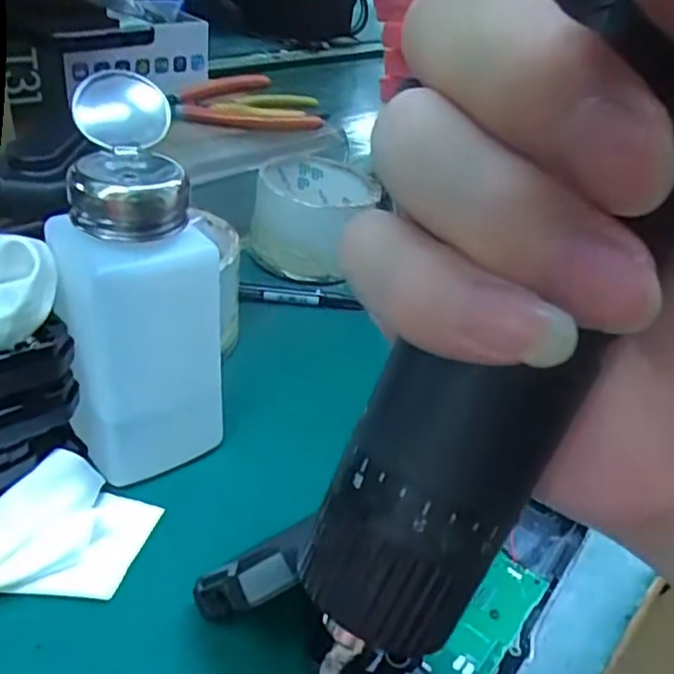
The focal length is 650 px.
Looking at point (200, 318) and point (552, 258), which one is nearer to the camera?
point (552, 258)

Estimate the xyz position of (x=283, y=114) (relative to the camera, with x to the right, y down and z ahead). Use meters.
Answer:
(-0.040, -0.166, 0.483)

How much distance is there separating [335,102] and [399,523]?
0.846 m

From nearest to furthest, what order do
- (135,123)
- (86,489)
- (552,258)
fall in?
(552,258) < (135,123) < (86,489)

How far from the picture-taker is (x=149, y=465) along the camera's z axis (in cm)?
27.0

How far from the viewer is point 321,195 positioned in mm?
466

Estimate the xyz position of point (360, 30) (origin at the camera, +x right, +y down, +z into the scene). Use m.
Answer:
(0.038, -0.489, 1.029)

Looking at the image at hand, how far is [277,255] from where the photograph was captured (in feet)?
1.369

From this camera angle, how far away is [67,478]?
0.820 ft

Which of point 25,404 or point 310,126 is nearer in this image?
point 25,404

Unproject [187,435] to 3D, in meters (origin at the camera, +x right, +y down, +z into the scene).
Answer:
(-0.064, 0.042, 0.276)

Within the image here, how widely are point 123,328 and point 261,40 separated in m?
0.840

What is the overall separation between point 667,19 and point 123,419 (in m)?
0.220

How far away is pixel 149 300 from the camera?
232mm

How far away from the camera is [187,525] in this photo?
269 mm

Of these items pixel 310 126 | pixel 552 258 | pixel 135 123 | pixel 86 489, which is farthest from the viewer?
pixel 310 126

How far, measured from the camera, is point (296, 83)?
900 mm

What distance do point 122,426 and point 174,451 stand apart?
0.105 ft

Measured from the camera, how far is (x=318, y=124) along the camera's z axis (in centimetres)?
47.7

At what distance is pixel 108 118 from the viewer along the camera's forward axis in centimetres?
22.7

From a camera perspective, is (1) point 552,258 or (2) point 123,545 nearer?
(1) point 552,258

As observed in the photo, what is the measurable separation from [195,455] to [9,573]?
8.5 cm
